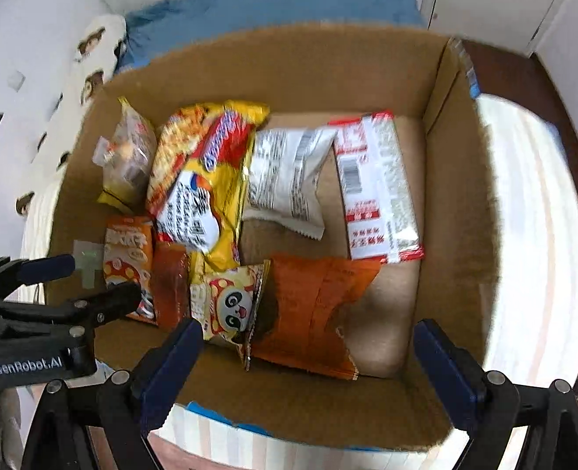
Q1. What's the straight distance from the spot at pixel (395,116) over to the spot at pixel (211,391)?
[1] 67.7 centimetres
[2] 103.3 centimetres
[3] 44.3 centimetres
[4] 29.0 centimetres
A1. 4

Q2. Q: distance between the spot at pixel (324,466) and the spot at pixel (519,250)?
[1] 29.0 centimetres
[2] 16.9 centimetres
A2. 1

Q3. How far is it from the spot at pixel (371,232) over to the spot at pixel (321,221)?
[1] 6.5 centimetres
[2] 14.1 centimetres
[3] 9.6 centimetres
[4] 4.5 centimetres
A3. 4

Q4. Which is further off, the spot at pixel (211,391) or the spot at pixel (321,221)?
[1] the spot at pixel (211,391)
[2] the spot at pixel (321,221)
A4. 2

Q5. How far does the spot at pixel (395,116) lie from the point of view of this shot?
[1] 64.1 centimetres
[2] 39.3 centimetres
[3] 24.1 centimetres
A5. 3

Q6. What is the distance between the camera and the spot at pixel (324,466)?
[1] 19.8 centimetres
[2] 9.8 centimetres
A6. 1

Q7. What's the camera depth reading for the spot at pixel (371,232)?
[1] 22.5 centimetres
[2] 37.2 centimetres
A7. 1

